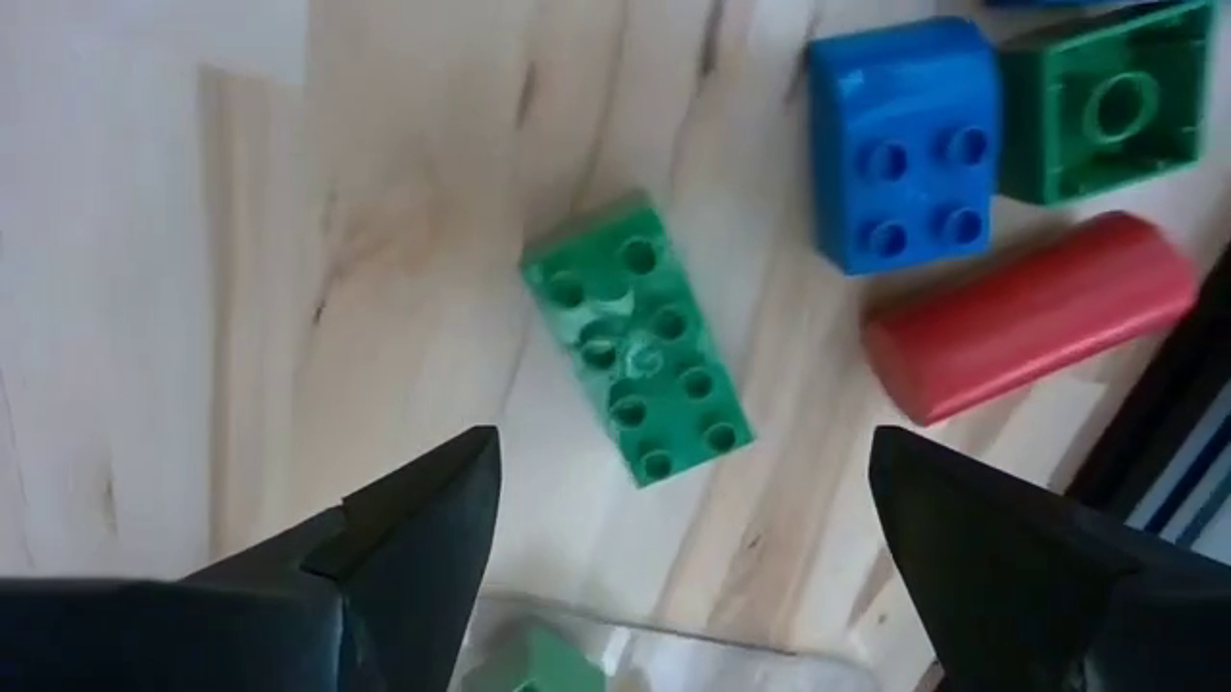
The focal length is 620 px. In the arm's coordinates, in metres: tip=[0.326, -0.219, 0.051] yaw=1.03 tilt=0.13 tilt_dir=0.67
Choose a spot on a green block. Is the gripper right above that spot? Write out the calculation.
Green block: at (604, 277)
Going straight down, the gripper lands at: (654, 373)
Gap right in the picture ≈ -0.010 m
Gap up in the picture ≈ 0.023 m
Picture right, in the arm's axes = (cos(yaw), sin(yaw)) = (cos(1.03), sin(1.03)) = (0.515, 0.857)
Picture up, in the arm's axes = (-sin(yaw), cos(yaw)) = (-0.857, 0.515)
Move = gap right × picture right + gap up × picture up = -0.010 × (0.515, 0.857) + 0.023 × (-0.857, 0.515) = (-0.025, 0.003) m
Target = tip + move = (0.326, -0.219) + (-0.025, 0.003) = (0.301, -0.216) m
Distance to move = √((-0.025)² + 0.003²) = 0.025 m
Lined up (within 0.02 m)? 0.025 ≥ 0.02, so no
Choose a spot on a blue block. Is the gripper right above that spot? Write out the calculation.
Blue block: at (904, 79)
Going straight down, the gripper lands at: (654, 373)
Gap right in the picture ≈ 0.048 m
Gap up in the picture ≈ 0.062 m
Picture right, in the arm's axes = (cos(yaw), sin(yaw)) = (cos(1.03), sin(1.03)) = (0.515, 0.857)
Picture up, in the arm's axes = (-sin(yaw), cos(yaw)) = (-0.857, 0.515)
Move = gap right × picture right + gap up × picture up = 0.048 × (0.515, 0.857) + 0.062 × (-0.857, 0.515) = (-0.028, 0.073) m
Target = tip + move = (0.326, -0.219) + (-0.028, 0.073) = (0.298, -0.146) m
Distance to move = √((-0.028)² + 0.073²) = 0.078 m
Lined up (within 0.02 m)? 0.078 ≥ 0.02, so no
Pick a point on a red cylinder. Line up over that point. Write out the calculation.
Red cylinder: at (958, 346)
Going straight down, the gripper lands at: (654, 373)
Gap right in the picture ≈ 0.070 m
Gap up in the picture ≈ 0.005 m
Picture right, in the arm's axes = (cos(yaw), sin(yaw)) = (cos(1.03), sin(1.03)) = (0.515, 0.857)
Picture up, in the arm's axes = (-sin(yaw), cos(yaw)) = (-0.857, 0.515)
Move = gap right × picture right + gap up × picture up = 0.070 × (0.515, 0.857) + 0.005 × (-0.857, 0.515) = (0.032, 0.063) m
Target = tip + move = (0.326, -0.219) + (0.032, 0.063) = (0.358, -0.156) m
Distance to move = √(0.032² + 0.063²) = 0.071 m
Lined up before moving (within 0.02 m)? 0.071 ≥ 0.02, so no
